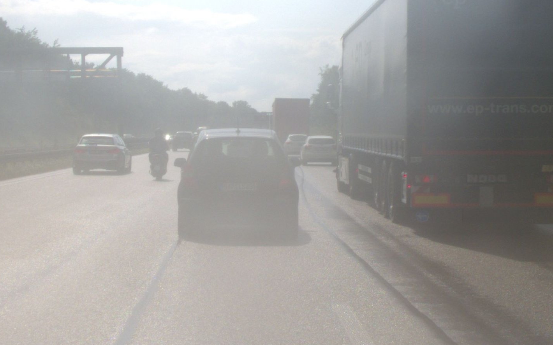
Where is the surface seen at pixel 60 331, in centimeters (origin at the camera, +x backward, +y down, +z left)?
(-1002, 119, 162)

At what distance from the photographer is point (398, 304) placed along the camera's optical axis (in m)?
12.0

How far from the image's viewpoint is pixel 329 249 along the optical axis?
17.1 metres

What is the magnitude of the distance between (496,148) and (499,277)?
5.45 metres

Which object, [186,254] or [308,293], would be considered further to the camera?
[186,254]

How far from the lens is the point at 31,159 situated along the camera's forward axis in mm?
50017

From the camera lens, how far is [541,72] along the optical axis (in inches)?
760

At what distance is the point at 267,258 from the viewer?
1598 centimetres

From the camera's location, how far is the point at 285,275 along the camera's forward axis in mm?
13953

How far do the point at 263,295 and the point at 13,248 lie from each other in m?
5.64

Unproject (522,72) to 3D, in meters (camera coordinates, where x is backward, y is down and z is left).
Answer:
(-19.29, -1.44, -3.55)

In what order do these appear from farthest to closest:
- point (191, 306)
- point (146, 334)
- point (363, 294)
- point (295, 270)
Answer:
point (295, 270), point (363, 294), point (191, 306), point (146, 334)

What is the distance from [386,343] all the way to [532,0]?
35.4ft

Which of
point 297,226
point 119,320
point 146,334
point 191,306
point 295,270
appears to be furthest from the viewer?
point 297,226

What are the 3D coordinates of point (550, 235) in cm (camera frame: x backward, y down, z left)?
(-1964, 91, -401)

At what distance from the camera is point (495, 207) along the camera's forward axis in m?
19.5

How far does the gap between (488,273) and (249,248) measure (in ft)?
14.5

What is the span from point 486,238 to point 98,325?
9.87 m

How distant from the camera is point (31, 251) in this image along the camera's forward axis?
16.4 metres

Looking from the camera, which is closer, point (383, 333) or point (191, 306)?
point (383, 333)

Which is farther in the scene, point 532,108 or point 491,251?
point 532,108

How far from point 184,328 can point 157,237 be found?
8.64 metres

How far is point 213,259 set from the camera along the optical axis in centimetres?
1580
